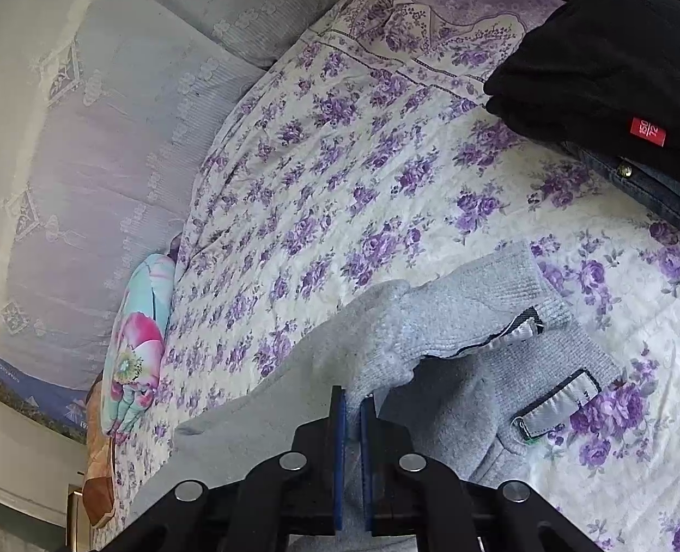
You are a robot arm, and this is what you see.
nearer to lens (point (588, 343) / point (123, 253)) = point (588, 343)
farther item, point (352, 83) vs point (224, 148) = point (224, 148)
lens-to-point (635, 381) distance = 11.0 cm
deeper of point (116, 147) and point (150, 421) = point (116, 147)
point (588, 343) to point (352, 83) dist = 54.3 cm
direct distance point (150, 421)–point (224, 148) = 59.7 cm
